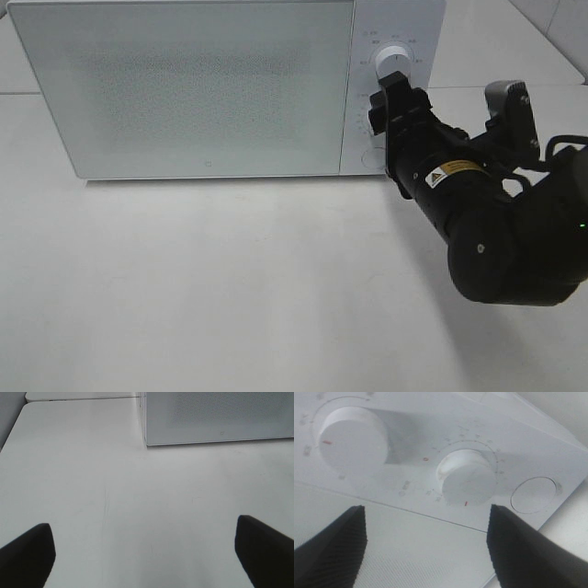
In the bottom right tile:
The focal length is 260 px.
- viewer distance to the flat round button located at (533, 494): 18.9 centimetres
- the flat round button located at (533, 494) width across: 3.4 centimetres
